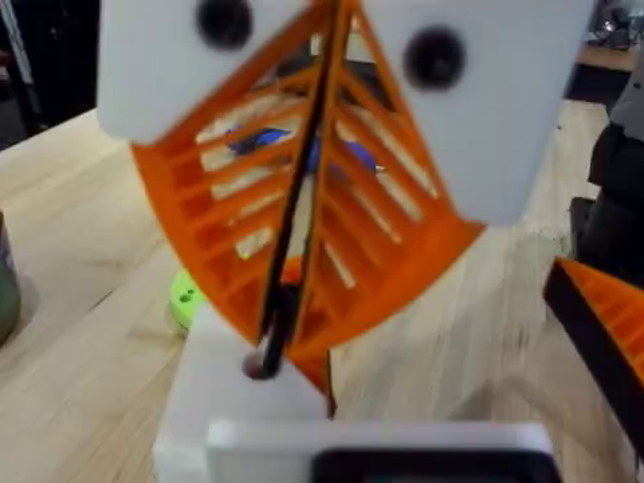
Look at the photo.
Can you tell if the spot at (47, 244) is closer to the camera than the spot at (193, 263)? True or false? false
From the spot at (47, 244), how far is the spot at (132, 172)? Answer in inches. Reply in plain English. Somewhere around 6.1 inches.
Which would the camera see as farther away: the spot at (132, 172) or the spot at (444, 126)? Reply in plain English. My answer is the spot at (132, 172).
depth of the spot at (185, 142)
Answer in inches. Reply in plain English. Roughly 5.3 inches.
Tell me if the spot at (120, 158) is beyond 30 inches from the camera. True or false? false
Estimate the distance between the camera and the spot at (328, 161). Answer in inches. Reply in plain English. About 5.2 inches.
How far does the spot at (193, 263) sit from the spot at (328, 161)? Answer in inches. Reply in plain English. Roughly 2.0 inches.
